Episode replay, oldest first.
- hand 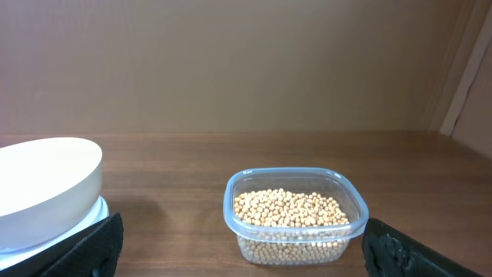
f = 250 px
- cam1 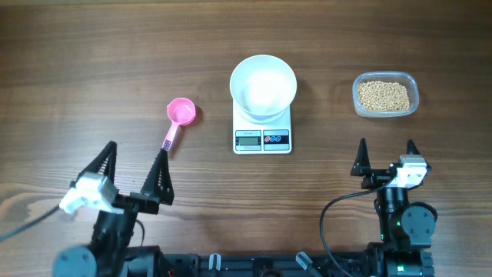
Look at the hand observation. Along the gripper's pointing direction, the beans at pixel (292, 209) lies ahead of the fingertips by 7 inches.
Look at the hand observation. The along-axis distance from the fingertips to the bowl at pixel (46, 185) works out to 9 inches.
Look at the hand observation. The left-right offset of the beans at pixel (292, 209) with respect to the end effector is 2 inches to the right.
